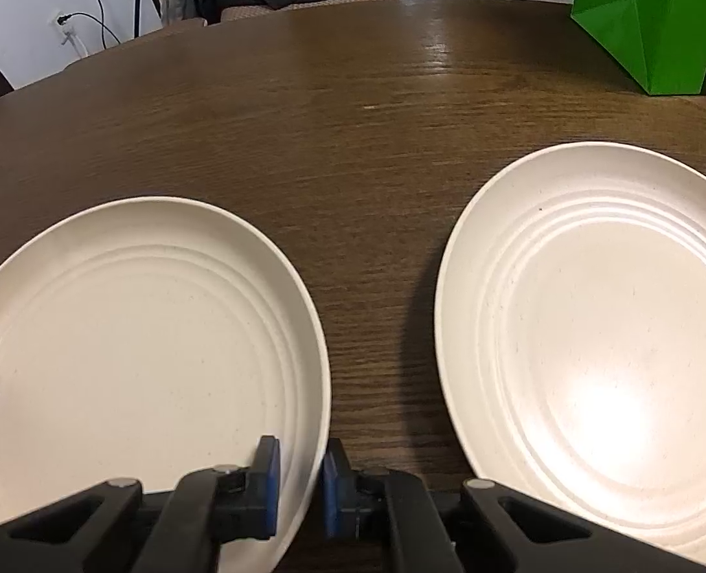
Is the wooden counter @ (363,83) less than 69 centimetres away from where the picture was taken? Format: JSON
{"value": true}
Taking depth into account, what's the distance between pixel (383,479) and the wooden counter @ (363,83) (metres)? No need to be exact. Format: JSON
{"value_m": 0.25}
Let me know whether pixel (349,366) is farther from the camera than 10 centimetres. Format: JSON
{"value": true}
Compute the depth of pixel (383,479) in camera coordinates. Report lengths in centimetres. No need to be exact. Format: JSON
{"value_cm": 9}
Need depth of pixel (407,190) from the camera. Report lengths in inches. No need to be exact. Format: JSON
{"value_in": 9}
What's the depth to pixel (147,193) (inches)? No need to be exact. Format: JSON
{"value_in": 10}
